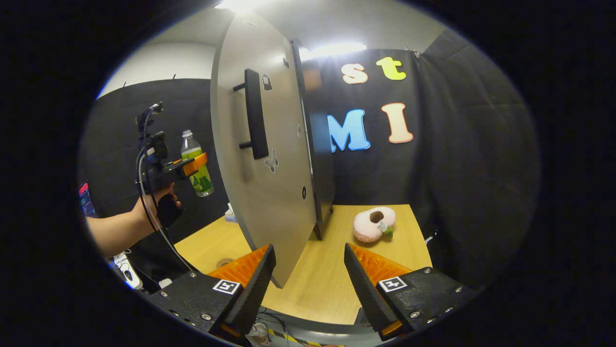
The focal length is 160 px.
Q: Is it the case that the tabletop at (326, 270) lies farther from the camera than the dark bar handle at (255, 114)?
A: yes
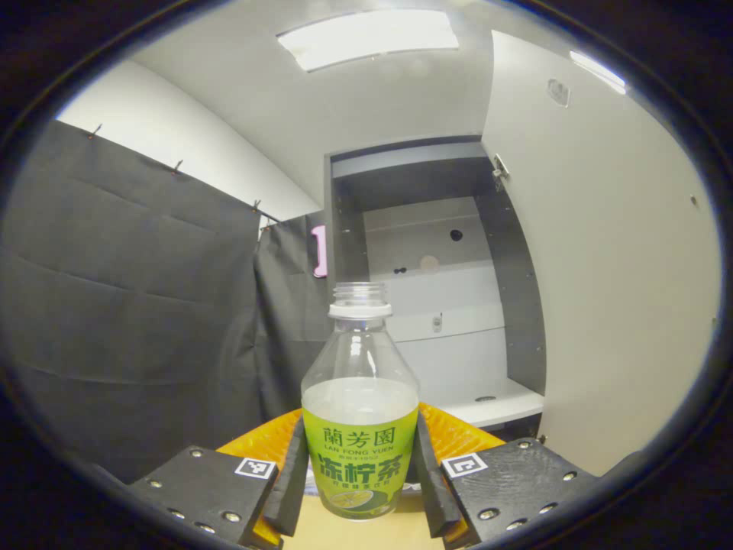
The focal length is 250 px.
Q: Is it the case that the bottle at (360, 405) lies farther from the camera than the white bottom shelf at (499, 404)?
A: no
